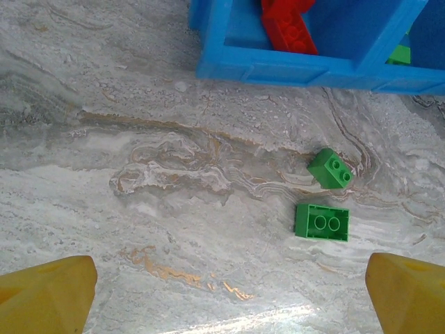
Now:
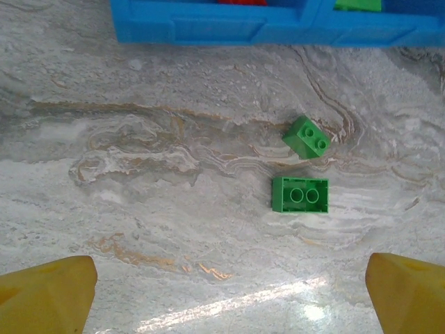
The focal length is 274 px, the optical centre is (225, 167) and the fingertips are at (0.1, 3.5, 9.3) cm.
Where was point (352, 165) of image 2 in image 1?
[367, 198]
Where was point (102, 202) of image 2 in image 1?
[138, 214]
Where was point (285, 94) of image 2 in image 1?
[312, 126]
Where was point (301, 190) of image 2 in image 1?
[324, 217]
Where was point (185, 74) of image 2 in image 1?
[225, 100]
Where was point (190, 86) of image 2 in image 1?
[228, 111]
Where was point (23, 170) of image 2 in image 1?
[67, 176]
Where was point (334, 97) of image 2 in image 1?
[354, 133]
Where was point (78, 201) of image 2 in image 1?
[115, 211]
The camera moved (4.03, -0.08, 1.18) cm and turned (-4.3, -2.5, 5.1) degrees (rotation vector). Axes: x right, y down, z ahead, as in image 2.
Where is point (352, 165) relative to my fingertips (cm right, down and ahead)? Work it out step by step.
Same point in image 1: (367, 198)
Lens distortion: small
Without the rotation = (367, 198) rotated by (4.3, 2.5, -5.1) degrees = (383, 164)
Parallax in x = 383 - 352 = 31 px
Pixels from centre = 383 - 225 = 158 px
Depth = (focal length * move right - pixels from centre * move ahead) / parallax = (274 * 4.03 - 158 * 1.18) / 31 = (1104.22 - 186.44) / 31 = 917.78 / 31 = 29.6 cm
Right of the camera = (x - centre x) * depth / focal length = (352 - 225) * 29.6 / 274 = 13.7 cm
Down from the camera = (y - centre y) * depth / focal length = (165 - 167) * 29.6 / 274 = -0.2 cm
Offset = (right, down, depth) - fingertips = (13.7, -0.2, 29.6) - (0.1, 3.5, 9.3) = (13.6, -3.7, 20.3) cm
Is that point where the fingertips would close? no
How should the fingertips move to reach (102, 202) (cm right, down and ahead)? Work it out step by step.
Same point in image 1: (138, 214)
Lens distortion: small
Without the rotation = (138, 214) rotated by (4.3, 2.5, -5.1) degrees = (155, 199)
Parallax in x = 155 - 102 = 53 px
Pixels from centre = 155 - 225 = -70 px
Depth = (focal length * move right - pixels from centre * move ahead) / parallax = (274 * 4.03 - (-70) * 1.18) / 53 = (1104.22 - (-82.6)) / 53 = 1186.82 / 53 = 22.4 cm
Right of the camera = (x - centre x) * depth / focal length = (102 - 225) * 22.4 / 274 = -10.1 cm
Down from the camera = (y - centre y) * depth / focal length = (202 - 167) * 22.4 / 274 = 2.9 cm
Offset = (right, down, depth) - fingertips = (-10.1, 2.9, 22.4) - (0.1, 3.5, 9.3) = (-10.2, -0.6, 13.1) cm
Is that point where the fingertips would close? no
